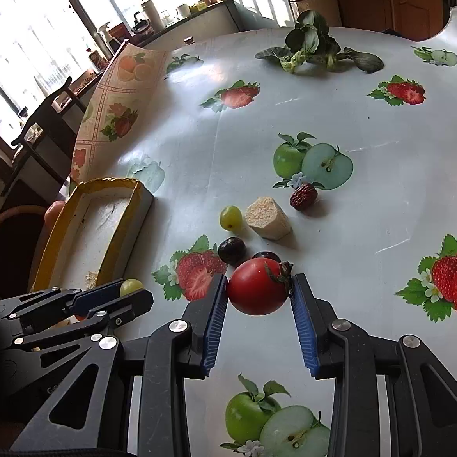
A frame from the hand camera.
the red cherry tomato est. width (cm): 3.1
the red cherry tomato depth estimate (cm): 11.0
